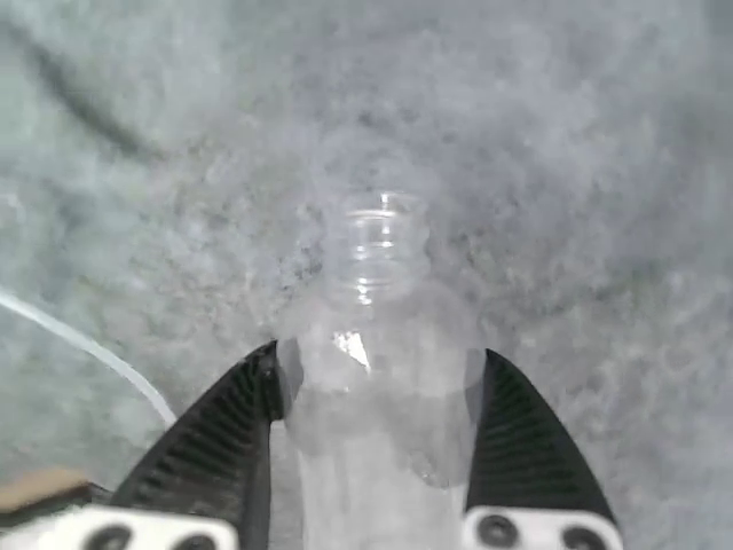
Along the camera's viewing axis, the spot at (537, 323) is 14.9 centimeters out.
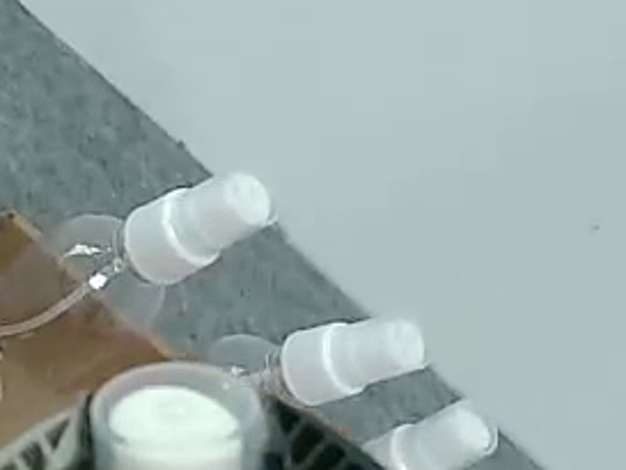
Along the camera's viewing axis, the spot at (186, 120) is 52.5 centimeters out.
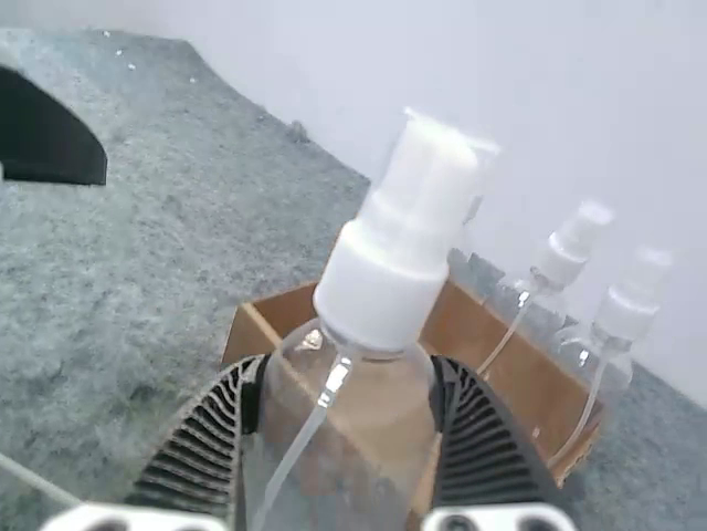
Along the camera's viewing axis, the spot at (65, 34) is 59.4 centimeters out.
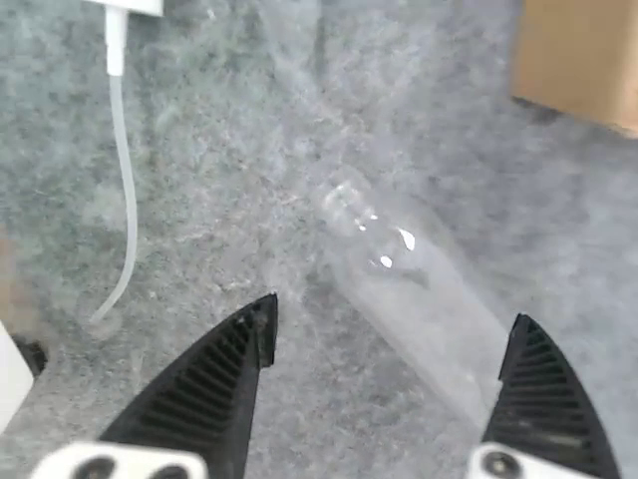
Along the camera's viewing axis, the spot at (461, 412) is 21.4 centimeters out.
